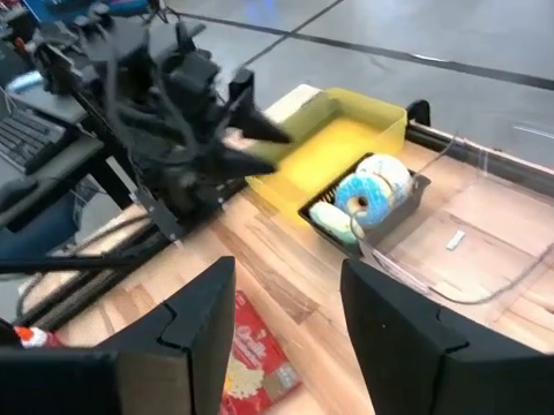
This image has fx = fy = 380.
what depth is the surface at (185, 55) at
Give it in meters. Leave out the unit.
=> 0.371
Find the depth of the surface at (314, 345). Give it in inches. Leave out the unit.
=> 18.6
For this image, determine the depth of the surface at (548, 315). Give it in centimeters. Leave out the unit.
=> 42.1
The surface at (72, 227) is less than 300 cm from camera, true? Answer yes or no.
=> Yes.
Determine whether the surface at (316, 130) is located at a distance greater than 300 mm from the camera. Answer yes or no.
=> Yes.
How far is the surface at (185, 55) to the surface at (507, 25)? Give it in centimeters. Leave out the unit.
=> 256.8
